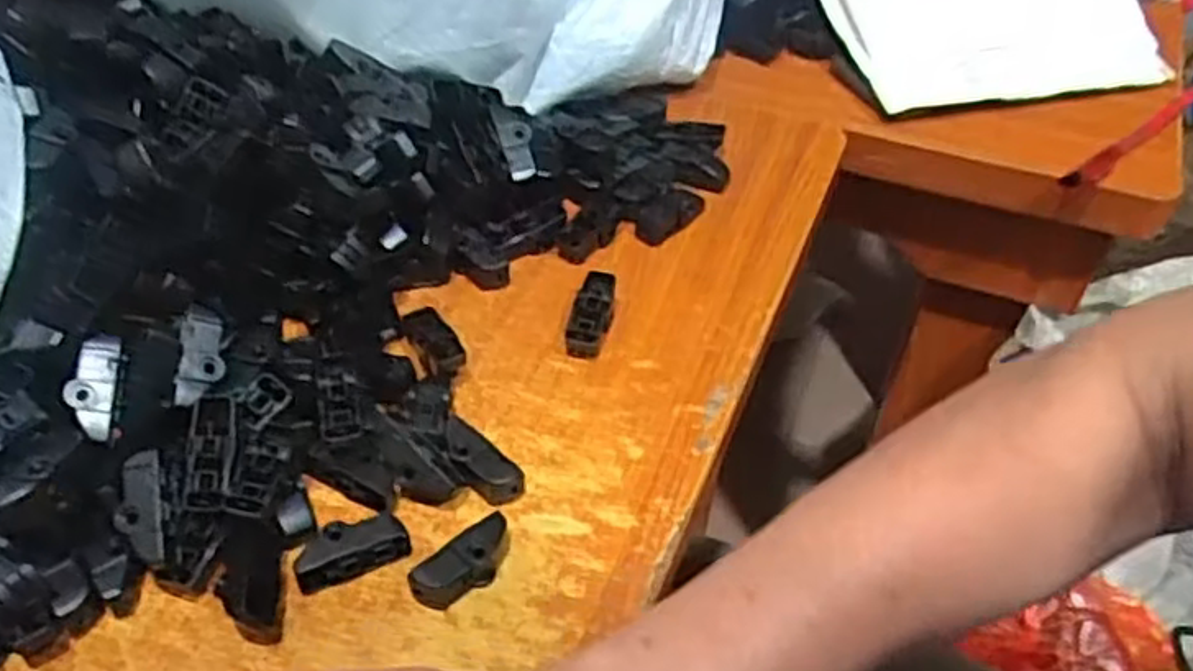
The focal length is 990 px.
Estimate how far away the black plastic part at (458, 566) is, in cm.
39.9
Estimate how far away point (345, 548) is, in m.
0.39
